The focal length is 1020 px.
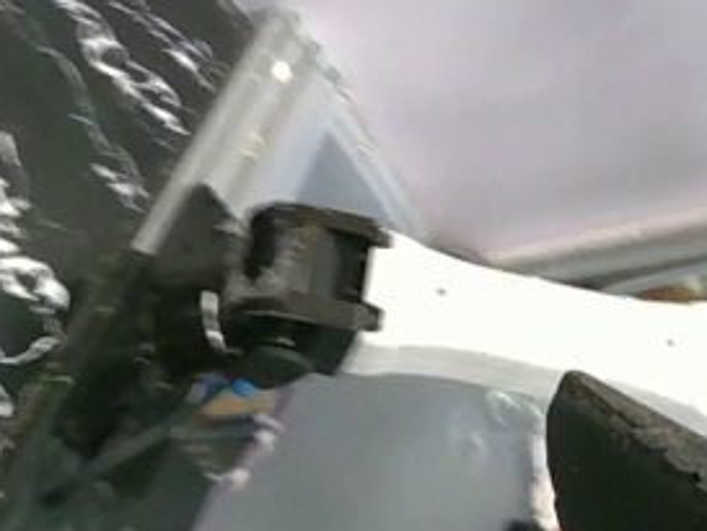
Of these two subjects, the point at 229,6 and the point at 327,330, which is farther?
the point at 229,6

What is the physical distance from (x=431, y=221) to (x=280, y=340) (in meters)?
0.411

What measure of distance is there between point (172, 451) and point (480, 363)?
190mm

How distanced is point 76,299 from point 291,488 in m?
0.209

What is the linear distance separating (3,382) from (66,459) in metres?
0.054

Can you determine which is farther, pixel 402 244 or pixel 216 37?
pixel 216 37

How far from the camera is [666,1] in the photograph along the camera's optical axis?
0.677 m

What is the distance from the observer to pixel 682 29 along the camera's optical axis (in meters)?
0.690

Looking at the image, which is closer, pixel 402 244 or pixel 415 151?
pixel 402 244

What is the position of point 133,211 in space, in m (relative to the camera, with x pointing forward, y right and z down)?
(0.597, -0.132, -0.032)

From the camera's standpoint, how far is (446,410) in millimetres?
858

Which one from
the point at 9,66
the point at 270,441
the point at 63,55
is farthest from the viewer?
the point at 270,441

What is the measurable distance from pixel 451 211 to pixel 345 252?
386 mm

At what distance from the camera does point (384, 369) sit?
1.717 feet

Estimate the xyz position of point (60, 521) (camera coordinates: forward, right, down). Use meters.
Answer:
(0.512, -0.151, 0.132)

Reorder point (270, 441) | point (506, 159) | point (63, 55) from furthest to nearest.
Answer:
point (506, 159)
point (270, 441)
point (63, 55)

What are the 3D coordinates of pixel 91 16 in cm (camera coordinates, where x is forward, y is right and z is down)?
(59.6, -15.7, -14.9)

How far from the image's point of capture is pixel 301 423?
2.258 feet

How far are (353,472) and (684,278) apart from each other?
0.990 feet

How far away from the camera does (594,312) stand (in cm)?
53.0

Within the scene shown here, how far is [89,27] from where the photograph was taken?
0.593 m

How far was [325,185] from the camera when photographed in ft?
2.521

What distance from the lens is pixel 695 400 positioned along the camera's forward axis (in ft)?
1.708
